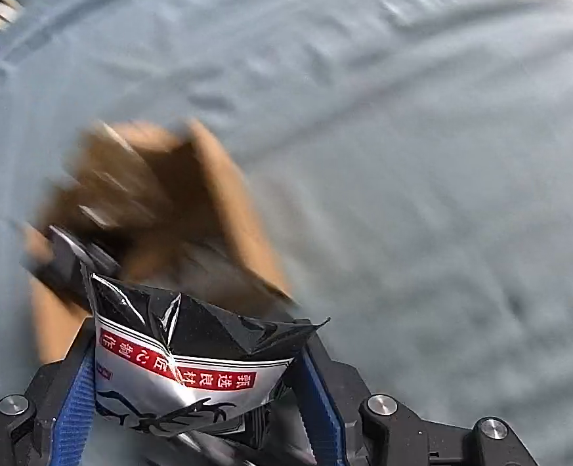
<question>How far away from the viewer does the brown cardboard box at pixel (172, 201) sit? Answer in a sentence.</question>
<answer>The brown cardboard box at pixel (172, 201) appears at a camera distance of 0.33m.</answer>
<question>Depth comparison between the spot at pixel (107, 20) and the spot at pixel (243, 329): which is farther? Answer in a sentence.</question>
<answer>Comparing the spot at pixel (243, 329) and the spot at pixel (107, 20), the more distant object is the spot at pixel (107, 20).</answer>
<question>Checking: how far is the spot at pixel (522, 276) from my camera right now? Answer in a sentence.</question>
<answer>Looking through the camera, the spot at pixel (522, 276) is about 0.24m away.</answer>
<question>Length of the straight line joining the brown cardboard box at pixel (172, 201) and the spot at pixel (433, 359)? Answer in a sentence.</question>
<answer>A string stretched from the brown cardboard box at pixel (172, 201) to the spot at pixel (433, 359) would measure 0.24m.</answer>
<question>Is the gap between the camera and the spot at pixel (433, 359) smaller than 0.4m? Write 1 for yes and 0 for no.</question>
<answer>1</answer>
